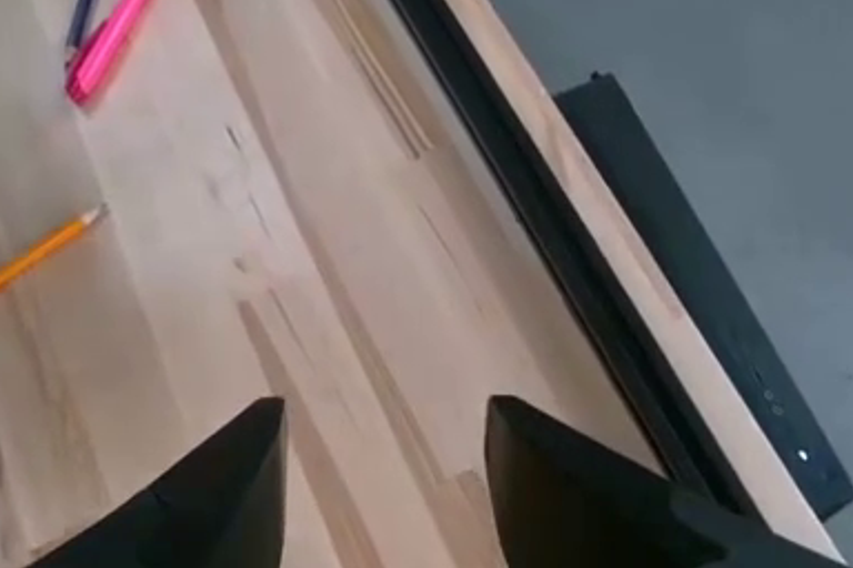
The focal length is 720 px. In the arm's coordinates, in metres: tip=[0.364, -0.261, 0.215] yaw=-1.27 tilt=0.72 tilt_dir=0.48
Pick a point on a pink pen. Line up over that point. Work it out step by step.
Pink pen: pixel (94, 65)
Where the gripper would land: (429, 511)
Offset right in the image ≈ -0.176 m
Offset up in the image ≈ 0.242 m
Image right, in the arm's axes = (cos(yaw), sin(yaw)) = (cos(-1.27), sin(-1.27)) = (0.296, -0.955)
Image up, in the arm's axes = (-sin(yaw), cos(yaw)) = (0.955, 0.296)
Move = offset right × image right + offset up × image up = -0.176 × (0.296, -0.955) + 0.242 × (0.955, 0.296) = (0.179, 0.240) m
New position = tip + move = (0.364, -0.261) + (0.179, 0.240) = (0.543, -0.021) m
Length of the move = √(0.179² + 0.240²) = 0.299 m
Lined up before moving (within 0.02 m)? 0.299 ≥ 0.02, so no
